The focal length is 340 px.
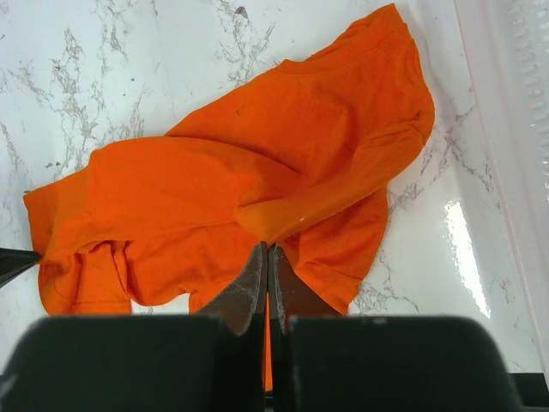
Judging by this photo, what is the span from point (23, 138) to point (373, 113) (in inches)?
20.46

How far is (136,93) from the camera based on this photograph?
41.4 centimetres

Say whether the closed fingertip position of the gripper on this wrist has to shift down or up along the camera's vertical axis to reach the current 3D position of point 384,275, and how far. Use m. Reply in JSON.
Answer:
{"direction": "down", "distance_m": 0.042}

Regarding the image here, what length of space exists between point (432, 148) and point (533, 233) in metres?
0.101

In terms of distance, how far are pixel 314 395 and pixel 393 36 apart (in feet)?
0.999

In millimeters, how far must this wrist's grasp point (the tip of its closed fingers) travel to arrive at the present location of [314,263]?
175

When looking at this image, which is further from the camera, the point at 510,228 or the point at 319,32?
the point at 319,32

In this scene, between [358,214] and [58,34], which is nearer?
[358,214]

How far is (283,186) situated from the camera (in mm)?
311

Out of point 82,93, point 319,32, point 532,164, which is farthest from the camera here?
point 82,93

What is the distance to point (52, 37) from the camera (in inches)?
18.66

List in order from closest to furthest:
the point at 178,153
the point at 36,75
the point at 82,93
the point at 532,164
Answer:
the point at 532,164, the point at 178,153, the point at 82,93, the point at 36,75

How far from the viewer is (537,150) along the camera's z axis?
0.255m

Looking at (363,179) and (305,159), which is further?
(305,159)

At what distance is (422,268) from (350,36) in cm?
21.2

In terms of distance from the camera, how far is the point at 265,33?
0.342 metres

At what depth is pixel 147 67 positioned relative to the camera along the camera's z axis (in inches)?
15.98

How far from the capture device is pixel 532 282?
261mm

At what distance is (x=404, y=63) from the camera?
10.74 inches

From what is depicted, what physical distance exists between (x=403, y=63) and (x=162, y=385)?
0.301 meters

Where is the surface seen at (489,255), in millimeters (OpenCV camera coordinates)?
(177, 40, 272)

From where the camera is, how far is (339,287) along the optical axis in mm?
311

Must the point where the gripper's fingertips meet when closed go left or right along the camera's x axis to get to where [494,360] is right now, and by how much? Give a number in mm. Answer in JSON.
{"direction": "right", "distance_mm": 23}

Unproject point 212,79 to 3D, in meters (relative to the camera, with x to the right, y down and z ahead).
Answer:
(-0.067, -0.141, 0.370)

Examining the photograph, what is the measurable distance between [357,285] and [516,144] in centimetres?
17.3

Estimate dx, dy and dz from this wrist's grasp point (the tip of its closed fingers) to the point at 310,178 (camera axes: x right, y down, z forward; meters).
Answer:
(0.037, -0.047, 0.164)

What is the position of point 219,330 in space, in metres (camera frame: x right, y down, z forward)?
(-0.006, 0.014, 0.038)
